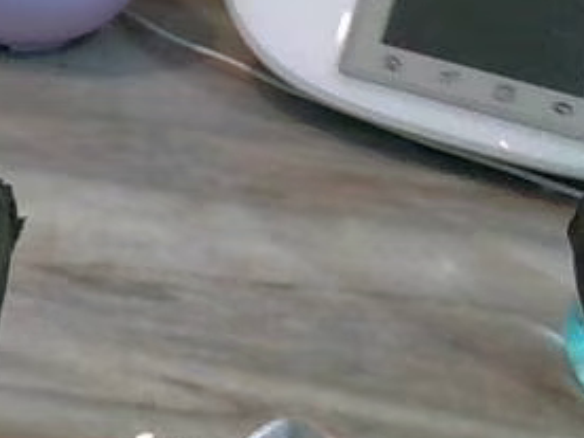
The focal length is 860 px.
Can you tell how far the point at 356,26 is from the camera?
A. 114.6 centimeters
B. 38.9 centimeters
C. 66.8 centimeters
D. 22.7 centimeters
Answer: B
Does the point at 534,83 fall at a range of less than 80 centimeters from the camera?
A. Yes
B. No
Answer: A
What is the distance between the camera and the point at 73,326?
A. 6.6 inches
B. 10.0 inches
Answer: B
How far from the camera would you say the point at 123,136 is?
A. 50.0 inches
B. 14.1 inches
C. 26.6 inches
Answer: B
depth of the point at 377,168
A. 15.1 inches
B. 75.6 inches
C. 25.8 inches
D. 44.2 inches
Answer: A
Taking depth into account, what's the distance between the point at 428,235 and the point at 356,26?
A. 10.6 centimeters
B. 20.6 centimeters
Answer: A
